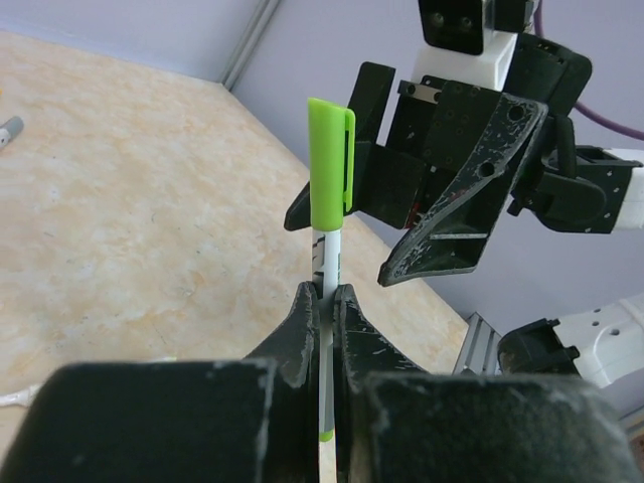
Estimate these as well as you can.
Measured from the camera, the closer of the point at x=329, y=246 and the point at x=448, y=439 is the point at x=448, y=439.
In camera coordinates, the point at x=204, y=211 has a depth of 47.1 centimeters.
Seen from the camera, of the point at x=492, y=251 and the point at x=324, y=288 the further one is the point at x=492, y=251.
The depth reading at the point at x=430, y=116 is 26.0 centimeters.
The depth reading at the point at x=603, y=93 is 60.0 centimeters.
